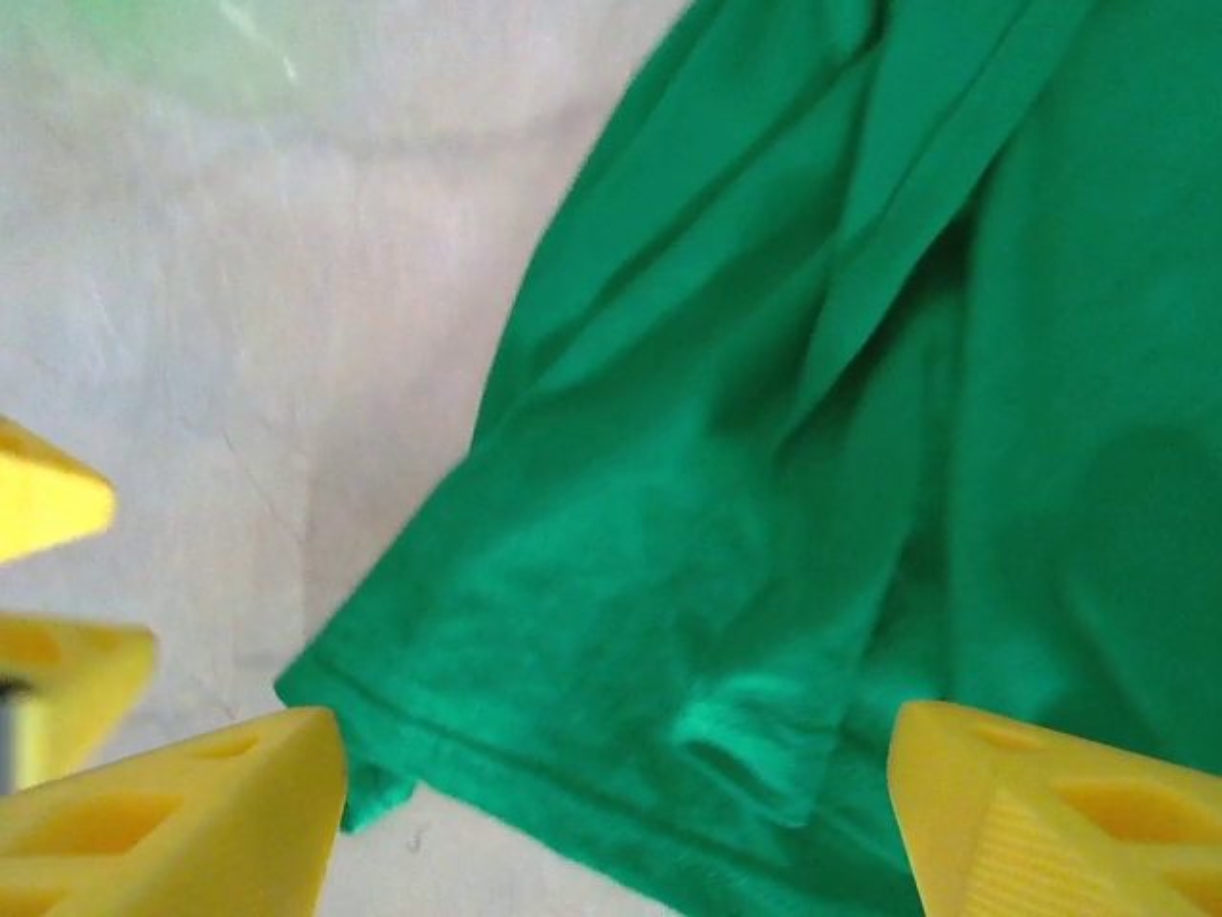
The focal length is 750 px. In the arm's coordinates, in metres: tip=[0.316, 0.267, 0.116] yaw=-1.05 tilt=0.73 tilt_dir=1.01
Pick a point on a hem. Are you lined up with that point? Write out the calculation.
Hem: at (556, 812)
Spot straight below the gripper: (746, 679)
Offset right in the picture ≈ -0.061 m
Offset up in the picture ≈ -0.041 m
Picture right, in the arm's axes = (cos(yaw), sin(yaw)) = (cos(-1.05), sin(-1.05)) = (0.498, -0.867)
Picture up, in the arm's axes = (-sin(yaw), cos(yaw)) = (0.867, 0.498)
Move = offset right × picture right + offset up × picture up = -0.061 × (0.498, -0.867) + (-0.041) × (0.867, 0.498) = (-0.066, 0.032) m
Target = tip + move = (0.316, 0.267) + (-0.066, 0.032) = (0.250, 0.299) m
Length of the move = √((-0.066)² + 0.032²) = 0.073 m
Lined up (within 0.02 m)? 0.073 ≥ 0.02, so no
